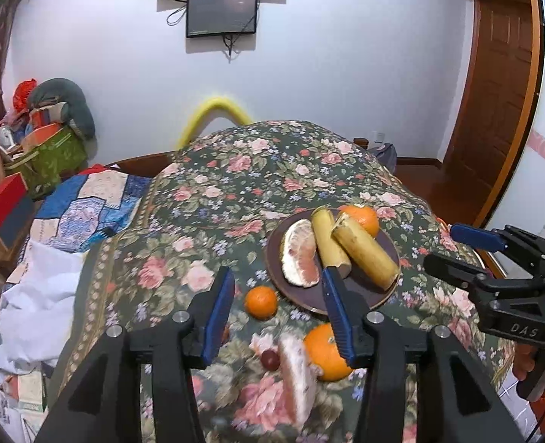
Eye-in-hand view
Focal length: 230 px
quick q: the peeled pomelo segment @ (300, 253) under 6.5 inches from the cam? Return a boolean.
False

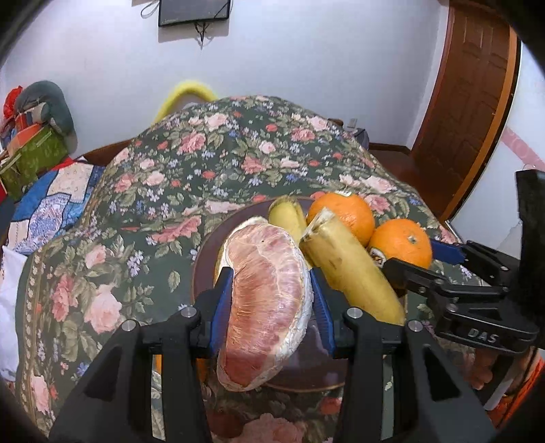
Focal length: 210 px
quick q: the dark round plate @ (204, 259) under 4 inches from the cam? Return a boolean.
False

